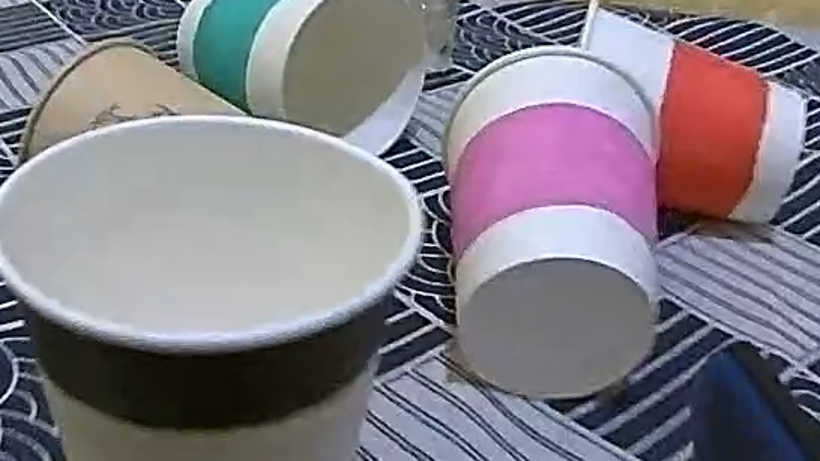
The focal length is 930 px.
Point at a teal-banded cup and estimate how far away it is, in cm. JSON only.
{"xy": [328, 59], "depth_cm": 34.8}
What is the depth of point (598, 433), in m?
0.23
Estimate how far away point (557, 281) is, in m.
0.22
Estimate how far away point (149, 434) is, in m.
0.14
